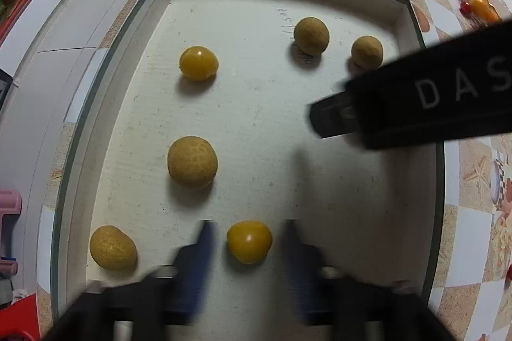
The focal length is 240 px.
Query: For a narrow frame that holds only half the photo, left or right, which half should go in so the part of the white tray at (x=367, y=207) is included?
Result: right
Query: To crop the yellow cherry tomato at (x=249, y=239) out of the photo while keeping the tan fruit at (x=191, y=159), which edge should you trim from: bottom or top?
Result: bottom
